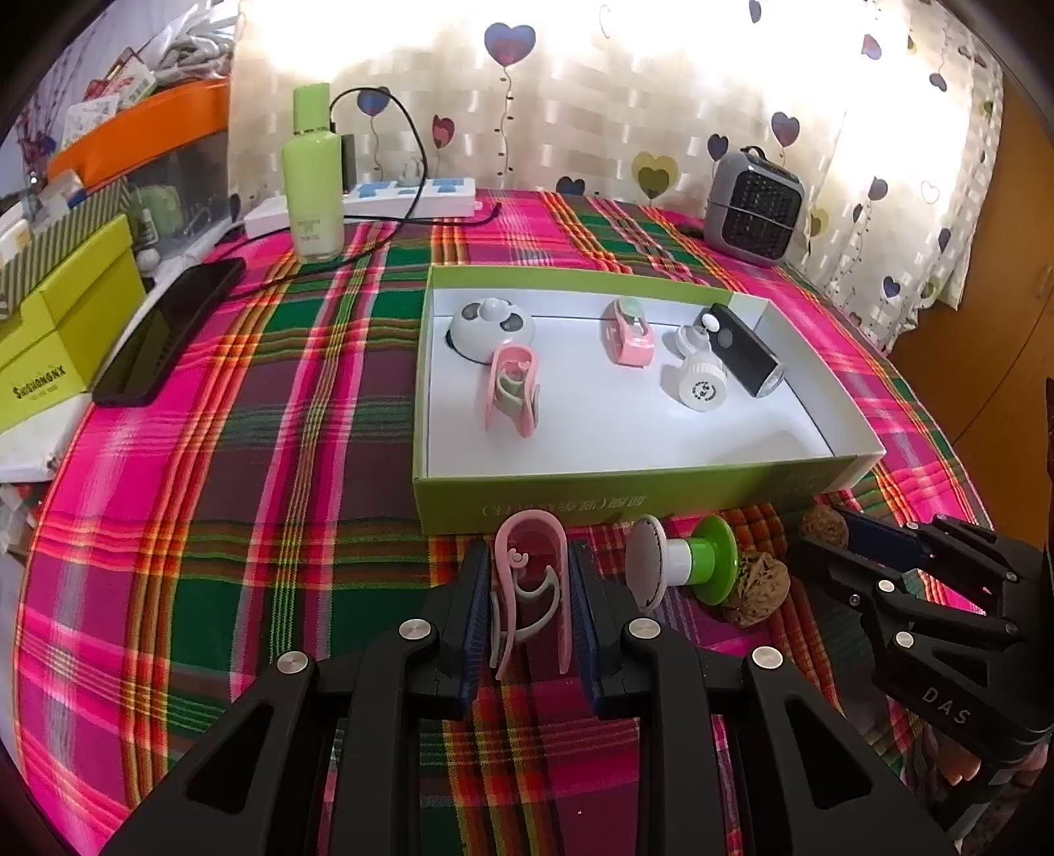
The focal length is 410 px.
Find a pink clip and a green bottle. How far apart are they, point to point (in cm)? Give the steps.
Pink clip: at (514, 363), depth: about 19.1 cm
Green bottle: at (313, 180), depth: about 22.2 cm
Difference across the image: about 22.0 cm
Depth difference = 22.2 - 19.1 = 3.1 cm
Straight-line distance = sqrt(difference across the image^2 + depth difference^2) = sqrt(22.0^2 + 3.1^2) = 22.2 cm
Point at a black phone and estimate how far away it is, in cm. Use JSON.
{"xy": [214, 284], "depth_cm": 22.4}
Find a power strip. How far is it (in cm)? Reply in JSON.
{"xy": [444, 197], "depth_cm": 33.6}
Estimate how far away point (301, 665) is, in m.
0.062
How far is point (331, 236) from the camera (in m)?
0.264
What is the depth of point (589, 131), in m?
0.414
